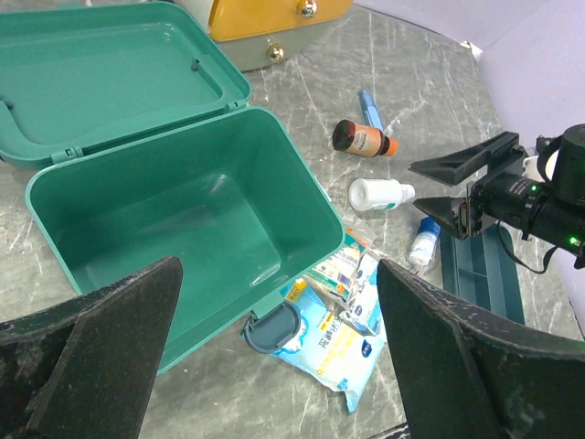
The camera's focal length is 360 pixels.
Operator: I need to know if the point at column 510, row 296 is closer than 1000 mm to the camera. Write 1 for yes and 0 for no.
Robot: 1
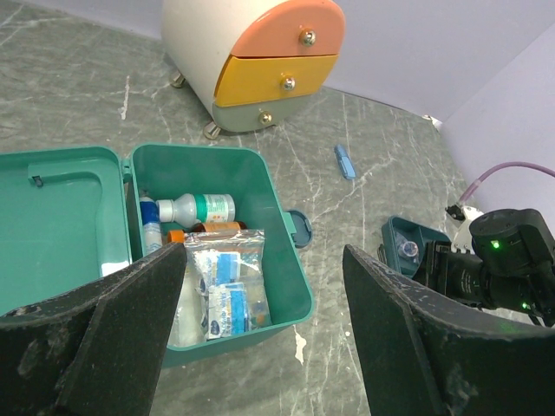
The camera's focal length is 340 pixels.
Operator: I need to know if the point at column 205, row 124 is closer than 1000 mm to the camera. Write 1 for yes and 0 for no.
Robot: 1
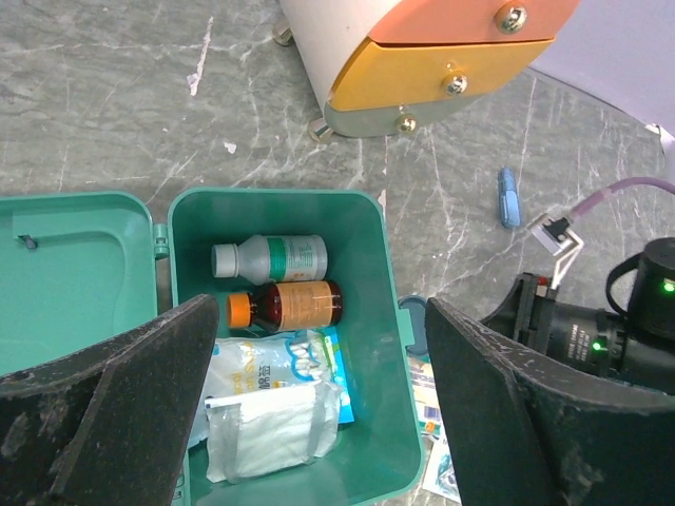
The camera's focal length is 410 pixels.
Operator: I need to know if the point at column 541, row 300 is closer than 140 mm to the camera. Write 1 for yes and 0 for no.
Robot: 0
